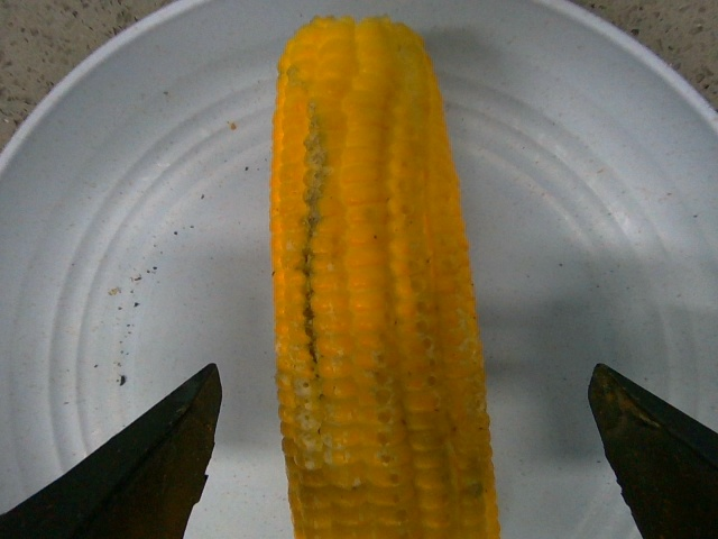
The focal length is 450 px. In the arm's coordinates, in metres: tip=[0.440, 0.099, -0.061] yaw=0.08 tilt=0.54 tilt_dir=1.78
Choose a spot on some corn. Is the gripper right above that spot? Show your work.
Corn: pixel (383, 392)
Going straight down, the gripper lands at: (394, 375)
Error right in the image ≈ -0.002 m
Error up in the image ≈ -0.001 m
Image right, in the arm's axes = (cos(yaw), sin(yaw)) = (cos(0.08), sin(0.08)) = (0.997, 0.080)
Image up, in the arm's axes = (-sin(yaw), cos(yaw)) = (-0.080, 0.997)
Move = error right × image right + error up × image up = -0.002 × (0.997, 0.080) + (-0.001) × (-0.080, 0.997) = (-0.002, -0.001) m
New position = tip + move = (0.440, 0.099) + (-0.002, -0.001) = (0.438, 0.098) m
Distance to move = √((-0.002)² + (-0.001)²) = 0.002 m
Lined up (within 0.02 m)? 0.002 < 0.02, so yes
